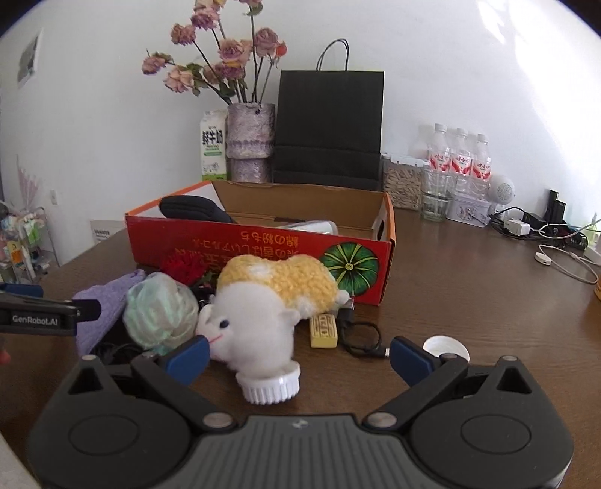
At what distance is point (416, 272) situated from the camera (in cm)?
34.4

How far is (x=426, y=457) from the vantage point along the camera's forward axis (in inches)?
1.61

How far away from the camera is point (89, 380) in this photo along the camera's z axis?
65mm

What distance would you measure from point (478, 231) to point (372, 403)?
1.715 feet

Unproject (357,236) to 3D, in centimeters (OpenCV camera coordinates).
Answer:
(9.2, -5.7, 44.7)

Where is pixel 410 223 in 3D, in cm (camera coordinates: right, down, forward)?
(22.3, -9.9, 53.5)

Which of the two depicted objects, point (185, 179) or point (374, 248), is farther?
point (185, 179)

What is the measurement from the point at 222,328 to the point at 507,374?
0.15 metres

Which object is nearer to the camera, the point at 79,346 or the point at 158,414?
the point at 158,414

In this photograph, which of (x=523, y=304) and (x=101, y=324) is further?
(x=523, y=304)

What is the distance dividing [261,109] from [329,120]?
0.559ft

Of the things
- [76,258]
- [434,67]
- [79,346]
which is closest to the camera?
[79,346]

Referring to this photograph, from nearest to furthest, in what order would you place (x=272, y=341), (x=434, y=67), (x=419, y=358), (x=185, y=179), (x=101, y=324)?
(x=419, y=358)
(x=272, y=341)
(x=101, y=324)
(x=434, y=67)
(x=185, y=179)

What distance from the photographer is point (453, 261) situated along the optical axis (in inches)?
15.03

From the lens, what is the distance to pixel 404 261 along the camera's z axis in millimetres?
376

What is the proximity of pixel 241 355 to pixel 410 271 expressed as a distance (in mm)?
266

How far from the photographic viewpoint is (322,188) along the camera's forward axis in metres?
0.46

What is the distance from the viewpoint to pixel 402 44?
1.700ft

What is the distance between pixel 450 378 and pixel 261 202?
1.537 ft

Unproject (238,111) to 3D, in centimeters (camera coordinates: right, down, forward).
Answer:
(-15.4, -39.5, 59.7)

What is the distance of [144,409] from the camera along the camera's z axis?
0.05 metres

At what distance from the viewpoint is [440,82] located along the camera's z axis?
542 mm

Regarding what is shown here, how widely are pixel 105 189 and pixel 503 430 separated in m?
1.33
